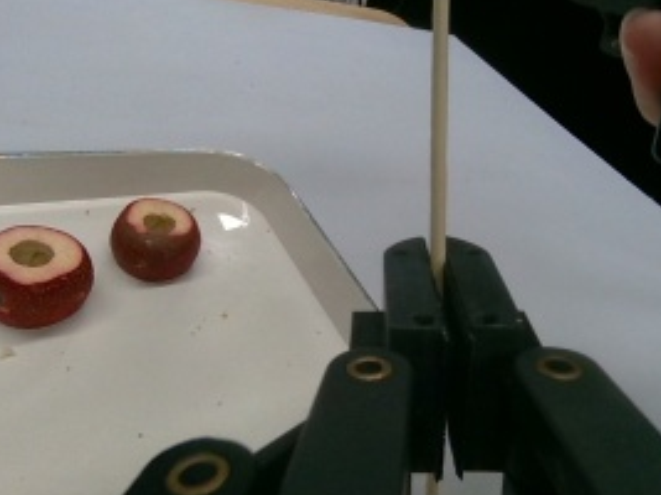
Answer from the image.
The white tray located at (273, 189) has a depth from the camera of 238 mm.
Between the point at (479, 162) and the point at (115, 454), the one closer to the camera is the point at (115, 454).
The distance of the white tray located at (273, 189) from the point at (518, 290) is about 131 mm.
Given the point at (122, 16) and the point at (77, 298), the farther one from the lens is the point at (122, 16).
Measured point to point, the point at (77, 298) and the point at (479, 162) are 272 mm apart.
In this image, the depth of the point at (13, 471) is roughly 139 mm.
From where the picture was taken, the point at (82, 132) is about 251 mm away.
The image puts the point at (518, 290) at a depth of 264 mm.
